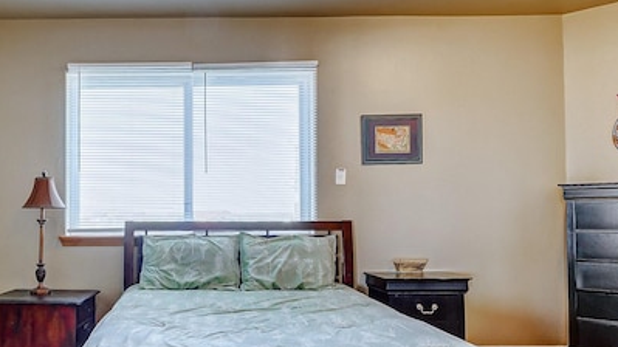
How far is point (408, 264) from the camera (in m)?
3.173
